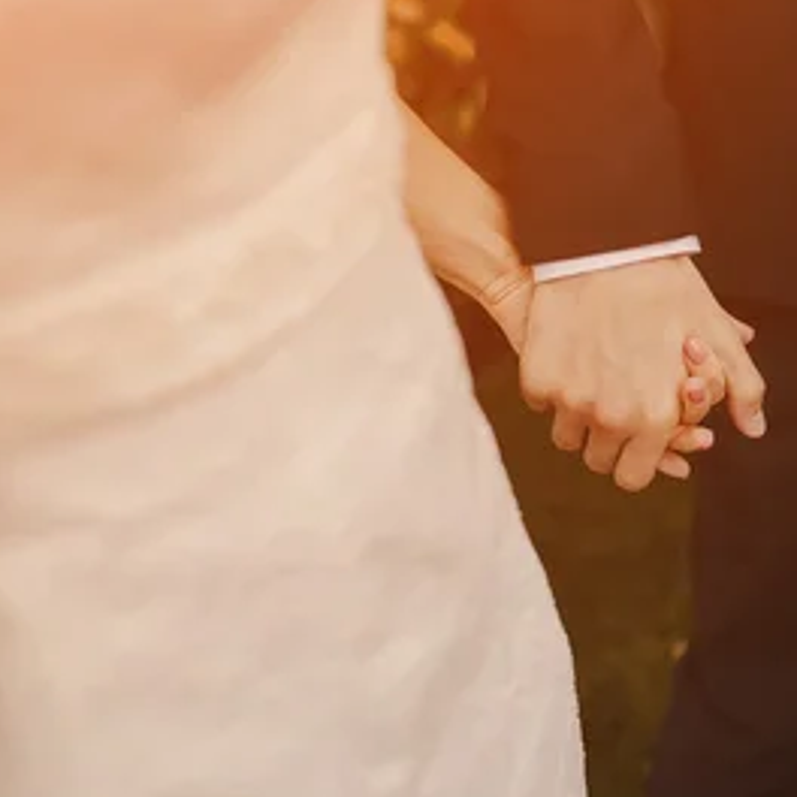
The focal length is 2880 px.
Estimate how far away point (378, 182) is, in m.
1.116
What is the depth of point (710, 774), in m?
1.814
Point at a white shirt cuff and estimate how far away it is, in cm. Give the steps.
Position in the image: (617, 258)
Edge pixels: (535, 273), (698, 246)
Size in the image = sqrt((698 - 535)^2 + (273 - 246)^2) = 165 px
Real size ≈ 8.0 cm
Distance from the camera = focal length * real size / size in the image = 2880 * 8.0 / 165 = 139.6 cm
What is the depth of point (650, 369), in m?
1.340
